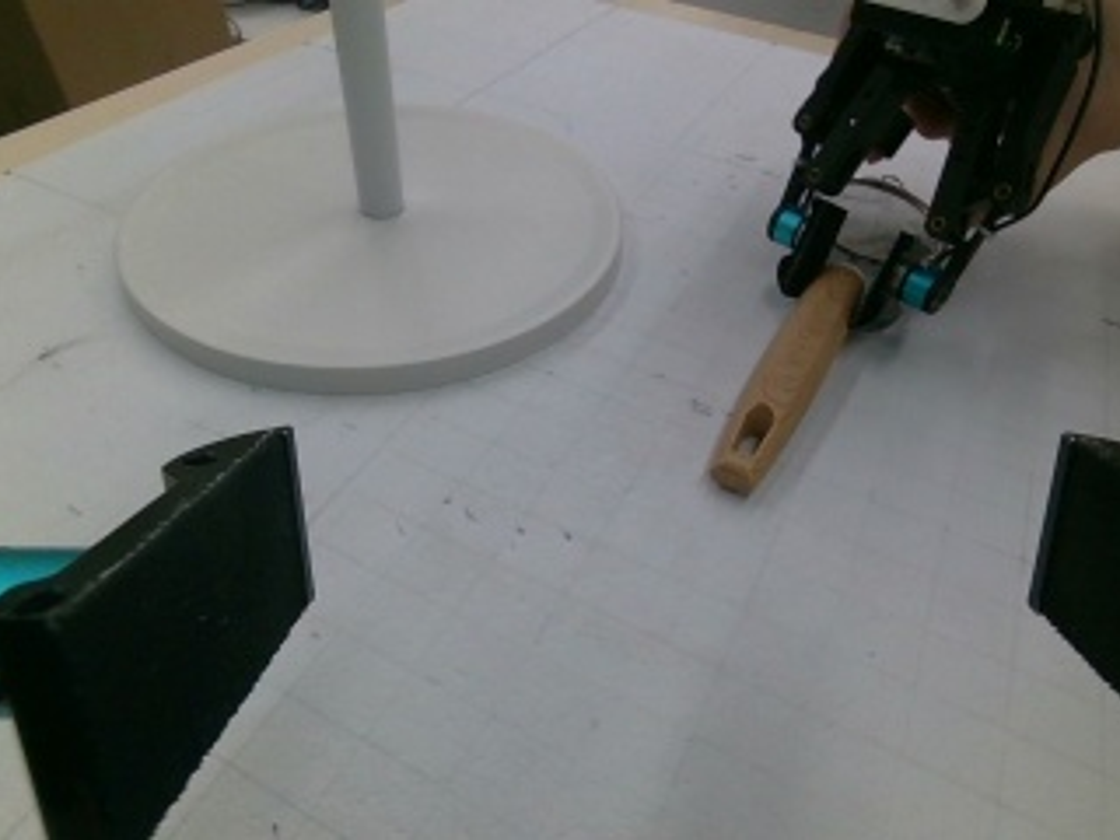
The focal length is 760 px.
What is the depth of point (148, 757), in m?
0.065
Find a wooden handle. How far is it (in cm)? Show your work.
Position in the image: (782, 386)
Edge pixels: (761, 363), (813, 392)
Apparent size = sqrt((813 - 761)^2 + (392 - 363)^2) = 60 px
True size ≈ 2.1 cm
Depth = focal length * true size / apparent size = 760 * 2.1 / 60 = 26.6 cm
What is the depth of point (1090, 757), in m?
0.195
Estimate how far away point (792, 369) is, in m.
0.267
